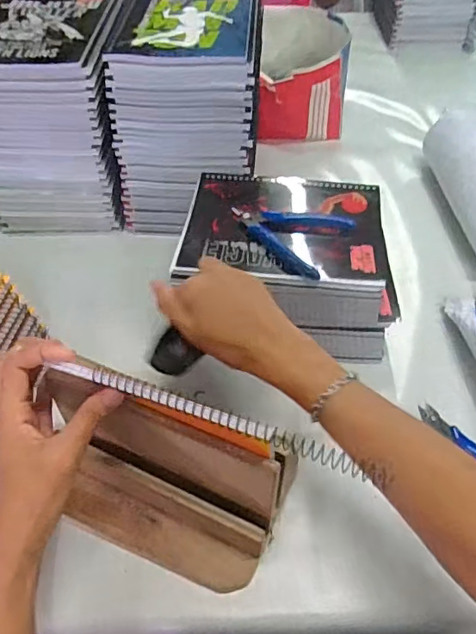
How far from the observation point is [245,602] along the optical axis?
0.412m

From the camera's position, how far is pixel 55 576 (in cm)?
41.5

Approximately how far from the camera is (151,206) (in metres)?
0.647

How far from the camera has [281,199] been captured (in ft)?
1.776

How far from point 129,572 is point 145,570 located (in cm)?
1.2

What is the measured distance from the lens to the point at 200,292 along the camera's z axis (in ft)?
1.356

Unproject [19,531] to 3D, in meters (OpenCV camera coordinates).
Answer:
(-0.141, 0.138, 0.336)

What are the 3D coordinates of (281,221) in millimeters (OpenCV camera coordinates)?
(44, -97, 518)

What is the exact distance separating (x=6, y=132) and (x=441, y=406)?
55.2 cm

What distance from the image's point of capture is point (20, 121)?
564 mm

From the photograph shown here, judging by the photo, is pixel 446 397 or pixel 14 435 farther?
pixel 446 397

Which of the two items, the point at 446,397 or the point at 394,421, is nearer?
the point at 394,421

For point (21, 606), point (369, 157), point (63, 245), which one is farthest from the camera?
point (369, 157)

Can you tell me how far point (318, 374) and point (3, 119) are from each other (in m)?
0.450

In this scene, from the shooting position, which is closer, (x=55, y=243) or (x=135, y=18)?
(x=135, y=18)

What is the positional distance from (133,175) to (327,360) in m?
0.361

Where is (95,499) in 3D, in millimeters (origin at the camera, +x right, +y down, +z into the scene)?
(-123, 158, 450)

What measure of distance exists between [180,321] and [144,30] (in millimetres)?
340

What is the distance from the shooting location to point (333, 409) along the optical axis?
0.365 metres

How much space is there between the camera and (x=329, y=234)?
509 mm

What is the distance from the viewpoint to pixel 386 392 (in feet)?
1.717

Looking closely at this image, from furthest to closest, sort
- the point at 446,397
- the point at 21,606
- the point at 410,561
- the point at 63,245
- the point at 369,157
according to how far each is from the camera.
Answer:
the point at 369,157 → the point at 63,245 → the point at 446,397 → the point at 410,561 → the point at 21,606

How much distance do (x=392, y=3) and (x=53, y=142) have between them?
0.756 meters
